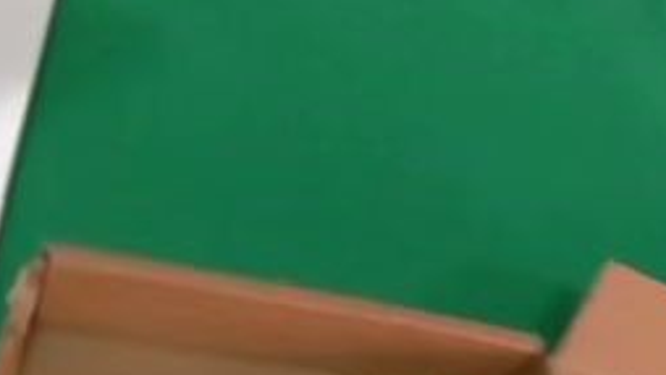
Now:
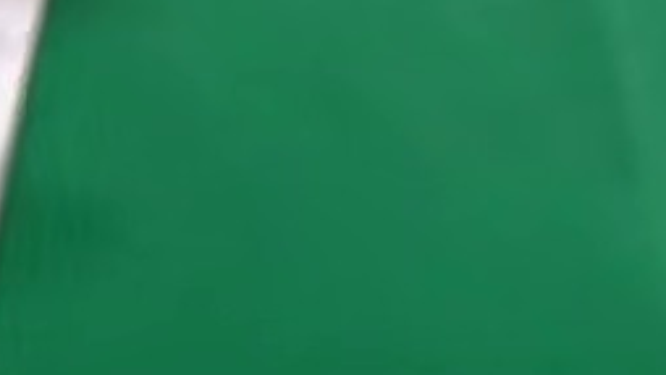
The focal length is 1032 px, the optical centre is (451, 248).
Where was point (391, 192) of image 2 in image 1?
[423, 31]
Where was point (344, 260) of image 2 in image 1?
[373, 92]
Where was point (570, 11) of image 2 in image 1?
out of view
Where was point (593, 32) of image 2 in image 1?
out of view
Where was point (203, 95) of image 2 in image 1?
out of view
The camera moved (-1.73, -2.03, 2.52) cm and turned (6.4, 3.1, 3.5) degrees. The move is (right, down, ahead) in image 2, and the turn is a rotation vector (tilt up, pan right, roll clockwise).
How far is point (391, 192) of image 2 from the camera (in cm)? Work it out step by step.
Same point in image 1: (423, 31)
Lens distortion: small
Without the rotation = (423, 31) rotated by (-6.4, -3.1, -3.5) degrees = (358, 152)
Shift in y = 152 - 192 = -40 px
Pixels from centre = 152 - 248 = -96 px
Depth = (focal length * move down - pixels from centre * move ahead) / shift = (1032 * (-2.03) - (-96) * 2.52) / (-40) = (-2094.96 - (-241.92)) / (-40) = -1853.04 / (-40) = 46.3 cm
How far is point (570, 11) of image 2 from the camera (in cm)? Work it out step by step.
Same point in image 1: out of view, so can't triangulate
Depth by eye: about 59.4 cm
